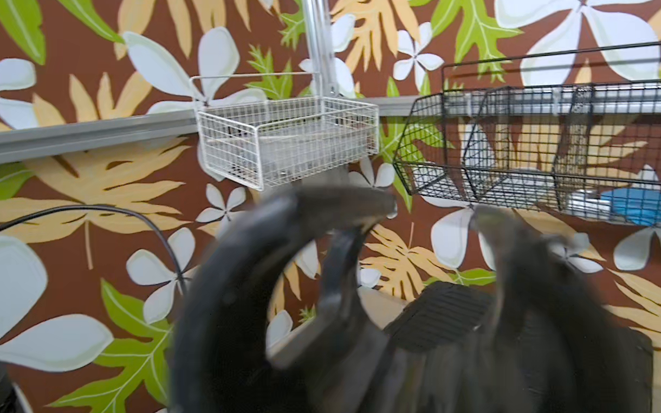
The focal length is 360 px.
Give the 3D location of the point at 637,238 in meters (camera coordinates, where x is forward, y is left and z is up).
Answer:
(0.448, -0.433, -0.041)

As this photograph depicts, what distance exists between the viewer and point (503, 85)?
0.528 metres

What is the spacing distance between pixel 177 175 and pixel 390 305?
1.555 feet

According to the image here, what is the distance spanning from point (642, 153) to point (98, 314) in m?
0.774

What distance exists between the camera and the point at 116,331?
58.9 centimetres

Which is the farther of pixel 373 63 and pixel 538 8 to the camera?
pixel 373 63

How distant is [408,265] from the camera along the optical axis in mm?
783

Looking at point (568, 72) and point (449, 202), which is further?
point (449, 202)

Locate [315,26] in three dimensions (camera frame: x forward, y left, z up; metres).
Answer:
(0.757, 0.020, 0.322)

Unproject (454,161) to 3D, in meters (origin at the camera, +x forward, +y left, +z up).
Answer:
(0.626, -0.222, 0.073)

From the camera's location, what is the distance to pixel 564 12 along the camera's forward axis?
1.480 ft

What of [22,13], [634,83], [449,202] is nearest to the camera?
[634,83]

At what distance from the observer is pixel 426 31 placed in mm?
603

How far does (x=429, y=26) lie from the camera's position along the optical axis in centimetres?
59.7

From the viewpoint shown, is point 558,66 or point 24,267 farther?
point 24,267

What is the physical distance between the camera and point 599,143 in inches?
17.92

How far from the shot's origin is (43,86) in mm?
511

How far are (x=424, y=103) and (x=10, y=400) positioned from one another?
588 mm

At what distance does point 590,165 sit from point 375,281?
0.530 metres

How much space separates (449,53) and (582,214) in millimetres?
327

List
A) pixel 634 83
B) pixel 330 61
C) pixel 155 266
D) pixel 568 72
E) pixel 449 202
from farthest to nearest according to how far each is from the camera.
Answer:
pixel 330 61 > pixel 449 202 > pixel 155 266 > pixel 568 72 > pixel 634 83

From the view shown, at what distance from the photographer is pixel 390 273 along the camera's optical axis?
0.829m

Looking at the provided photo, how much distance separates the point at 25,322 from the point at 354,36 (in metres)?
0.645
